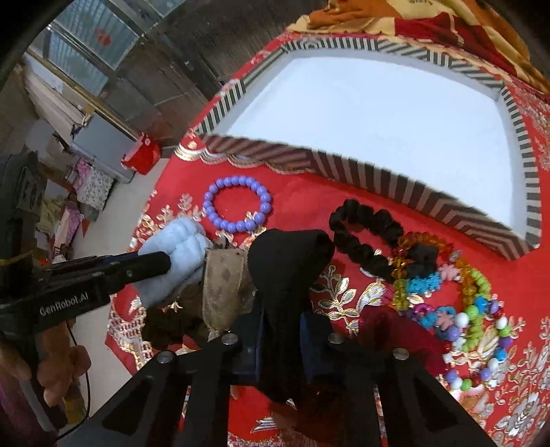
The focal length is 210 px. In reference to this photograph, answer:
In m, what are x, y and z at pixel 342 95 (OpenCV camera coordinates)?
(0.073, -0.165, 0.186)

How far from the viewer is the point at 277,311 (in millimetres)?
96

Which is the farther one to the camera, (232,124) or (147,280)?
(232,124)

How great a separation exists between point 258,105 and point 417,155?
200mm

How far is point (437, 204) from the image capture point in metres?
0.10

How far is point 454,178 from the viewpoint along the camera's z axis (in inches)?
4.68

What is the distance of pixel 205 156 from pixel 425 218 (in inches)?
9.53

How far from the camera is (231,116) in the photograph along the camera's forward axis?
0.23 m

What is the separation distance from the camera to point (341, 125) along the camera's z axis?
0.569 ft

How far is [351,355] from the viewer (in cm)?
6.7

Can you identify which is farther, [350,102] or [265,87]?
[265,87]

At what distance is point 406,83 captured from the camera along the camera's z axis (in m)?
0.16

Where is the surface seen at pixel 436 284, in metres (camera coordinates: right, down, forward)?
(0.102, 0.026, 0.106)

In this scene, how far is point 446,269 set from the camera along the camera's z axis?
0.10m

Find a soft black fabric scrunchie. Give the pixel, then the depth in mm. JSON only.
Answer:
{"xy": [288, 261], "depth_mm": 108}

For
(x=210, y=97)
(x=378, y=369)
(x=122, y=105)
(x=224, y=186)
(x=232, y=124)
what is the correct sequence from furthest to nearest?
1. (x=122, y=105)
2. (x=210, y=97)
3. (x=232, y=124)
4. (x=224, y=186)
5. (x=378, y=369)

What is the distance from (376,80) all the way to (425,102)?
6.8 cm

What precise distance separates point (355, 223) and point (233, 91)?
22.2 cm
